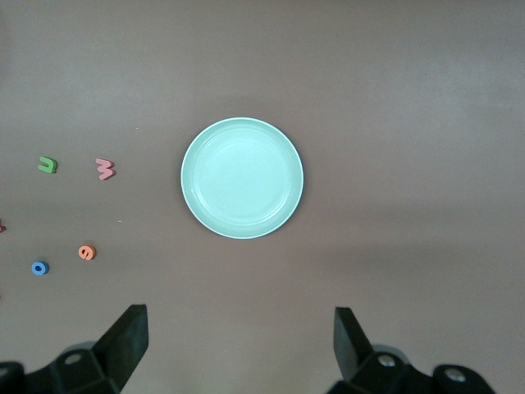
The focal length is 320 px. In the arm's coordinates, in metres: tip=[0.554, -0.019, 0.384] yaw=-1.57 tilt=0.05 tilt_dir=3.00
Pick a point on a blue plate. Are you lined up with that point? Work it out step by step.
Blue plate: pixel (241, 174)
Spot straight below the gripper: (257, 197)
Error right in the image ≈ -0.026 m
Error up in the image ≈ 0.039 m
Image right, in the arm's axes = (cos(yaw), sin(yaw)) = (cos(-1.57), sin(-1.57)) = (0.001, -1.000)
Image up, in the arm's axes = (-sin(yaw), cos(yaw)) = (1.000, 0.001)
Move = error right × image right + error up × image up = -0.026 × (0.001, -1.000) + 0.039 × (1.000, 0.001) = (0.039, 0.026) m
Target = tip + move = (0.554, -0.019) + (0.039, 0.026) = (0.593, 0.007) m
Distance to move = √(0.039² + 0.026²) = 0.047 m
Lined up (within 0.02 m)? 0.047 ≥ 0.02, so no
